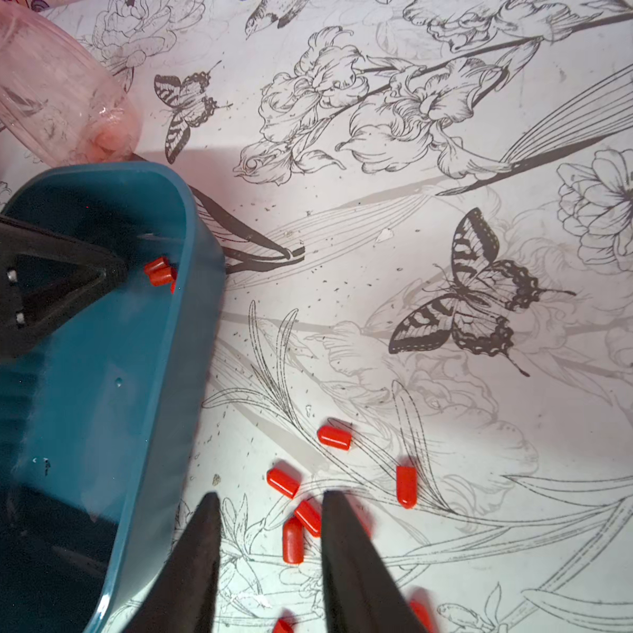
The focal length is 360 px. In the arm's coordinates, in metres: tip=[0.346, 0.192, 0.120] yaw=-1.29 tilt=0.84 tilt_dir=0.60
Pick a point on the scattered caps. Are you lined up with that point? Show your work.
Scattered caps: at (307, 518)
Where the gripper would land if lowered vertically: (337, 476)
Error right in the picture ≈ -0.016 m
Error up in the picture ≈ -0.018 m
Picture right, in the arm's axes = (cos(yaw), sin(yaw)) = (cos(-1.29), sin(-1.29)) = (0.277, -0.961)
Picture up, in the arm's axes = (-sin(yaw), cos(yaw)) = (0.961, 0.277)
Move = error right × picture right + error up × picture up = -0.016 × (0.277, -0.961) + (-0.018) × (0.961, 0.277) = (-0.022, 0.010) m
New position = tip + move = (0.346, 0.192) + (-0.022, 0.010) = (0.324, 0.202) m
Distance to move = √((-0.022)² + 0.010²) = 0.024 m
Lined up (within 0.02 m)? 0.024 ≥ 0.02, so no
